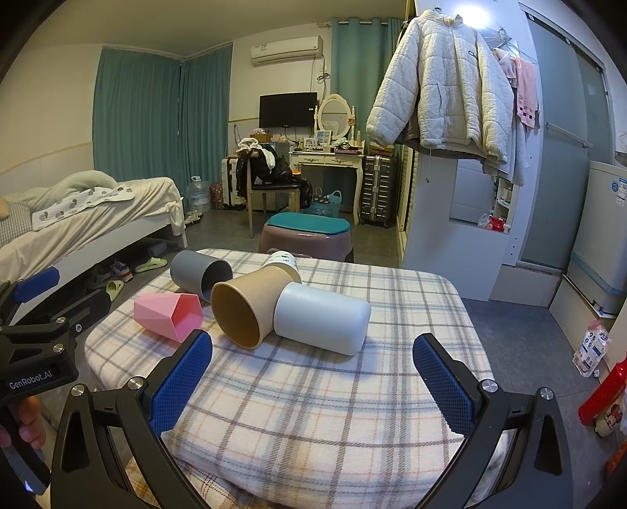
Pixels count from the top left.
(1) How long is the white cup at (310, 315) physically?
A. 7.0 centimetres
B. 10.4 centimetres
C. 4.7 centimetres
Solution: B. 10.4 centimetres
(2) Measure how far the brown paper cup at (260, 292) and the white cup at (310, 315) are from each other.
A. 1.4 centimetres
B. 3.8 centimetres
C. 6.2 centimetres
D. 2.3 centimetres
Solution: C. 6.2 centimetres
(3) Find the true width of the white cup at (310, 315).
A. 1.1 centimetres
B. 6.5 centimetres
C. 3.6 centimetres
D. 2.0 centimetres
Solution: B. 6.5 centimetres
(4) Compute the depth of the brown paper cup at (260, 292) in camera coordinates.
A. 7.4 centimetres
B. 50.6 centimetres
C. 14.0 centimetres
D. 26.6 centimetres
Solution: D. 26.6 centimetres
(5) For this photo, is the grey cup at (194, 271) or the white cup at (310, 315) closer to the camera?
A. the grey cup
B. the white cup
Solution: B. the white cup
